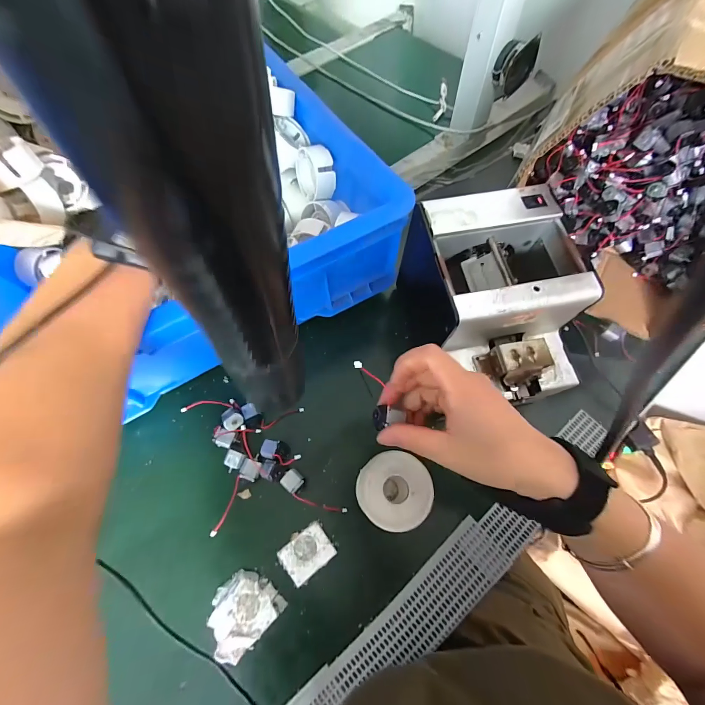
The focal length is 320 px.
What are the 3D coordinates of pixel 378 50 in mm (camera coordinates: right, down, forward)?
(67, -772, 827)

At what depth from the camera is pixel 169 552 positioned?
0.313 m

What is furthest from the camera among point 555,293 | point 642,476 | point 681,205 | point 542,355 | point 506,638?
point 642,476

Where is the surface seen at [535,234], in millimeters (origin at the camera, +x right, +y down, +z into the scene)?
(176, -114, 312)

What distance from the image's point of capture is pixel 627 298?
1.386 feet

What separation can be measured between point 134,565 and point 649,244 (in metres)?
0.676

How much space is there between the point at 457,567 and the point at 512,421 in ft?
0.617

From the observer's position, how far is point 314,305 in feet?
1.174

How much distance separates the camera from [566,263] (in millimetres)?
287

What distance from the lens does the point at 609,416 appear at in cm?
39.9

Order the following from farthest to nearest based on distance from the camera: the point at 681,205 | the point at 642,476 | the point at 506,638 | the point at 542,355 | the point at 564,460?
the point at 642,476
the point at 681,205
the point at 506,638
the point at 542,355
the point at 564,460

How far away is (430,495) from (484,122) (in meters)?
0.534

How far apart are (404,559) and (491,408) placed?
24.7 cm

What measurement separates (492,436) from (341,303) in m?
0.222

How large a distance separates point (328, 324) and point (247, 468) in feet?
0.618

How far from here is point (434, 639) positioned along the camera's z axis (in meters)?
0.289

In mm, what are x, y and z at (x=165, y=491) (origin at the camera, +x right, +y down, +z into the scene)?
(-193, 144, 335)

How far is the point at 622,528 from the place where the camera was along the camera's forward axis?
216mm

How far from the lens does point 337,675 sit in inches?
11.02

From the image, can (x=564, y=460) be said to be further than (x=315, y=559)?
No

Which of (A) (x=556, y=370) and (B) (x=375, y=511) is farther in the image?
(A) (x=556, y=370)

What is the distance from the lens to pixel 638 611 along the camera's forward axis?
22.2 cm

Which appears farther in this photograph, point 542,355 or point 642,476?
point 642,476
